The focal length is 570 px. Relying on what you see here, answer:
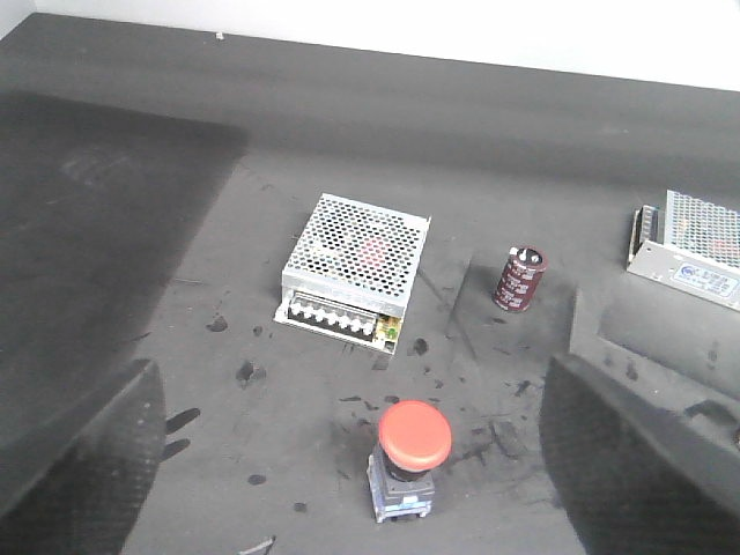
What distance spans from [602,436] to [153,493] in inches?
12.43

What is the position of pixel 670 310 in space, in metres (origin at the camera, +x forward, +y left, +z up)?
(0.499, -0.273, -0.050)

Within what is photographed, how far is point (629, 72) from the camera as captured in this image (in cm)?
84.6

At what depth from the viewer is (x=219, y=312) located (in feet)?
1.457

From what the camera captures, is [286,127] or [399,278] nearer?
[399,278]

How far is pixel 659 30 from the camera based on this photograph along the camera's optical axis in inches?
31.50

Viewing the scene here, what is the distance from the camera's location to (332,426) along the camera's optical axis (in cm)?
38.4

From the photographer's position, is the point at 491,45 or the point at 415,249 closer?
the point at 415,249

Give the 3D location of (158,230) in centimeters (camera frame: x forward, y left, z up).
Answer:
(50.6, 17.3, 1.9)

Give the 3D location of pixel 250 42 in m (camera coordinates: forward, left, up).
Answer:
(0.809, 0.148, 0.297)

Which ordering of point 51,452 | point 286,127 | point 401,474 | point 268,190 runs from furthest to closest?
point 286,127 > point 268,190 > point 401,474 > point 51,452

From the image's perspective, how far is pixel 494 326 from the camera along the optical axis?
465mm

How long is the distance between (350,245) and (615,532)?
38.0 centimetres

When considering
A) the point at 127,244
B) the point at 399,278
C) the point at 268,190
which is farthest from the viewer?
the point at 268,190

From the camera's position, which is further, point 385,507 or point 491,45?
point 491,45

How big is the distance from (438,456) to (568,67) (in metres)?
0.717

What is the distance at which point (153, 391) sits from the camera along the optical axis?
0.104 m

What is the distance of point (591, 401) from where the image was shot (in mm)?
95

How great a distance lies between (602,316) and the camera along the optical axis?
1.596ft

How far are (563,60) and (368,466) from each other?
69.5cm

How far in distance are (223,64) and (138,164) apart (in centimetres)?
24.4

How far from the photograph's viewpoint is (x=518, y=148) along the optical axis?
67.4 cm

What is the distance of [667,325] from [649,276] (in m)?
0.056
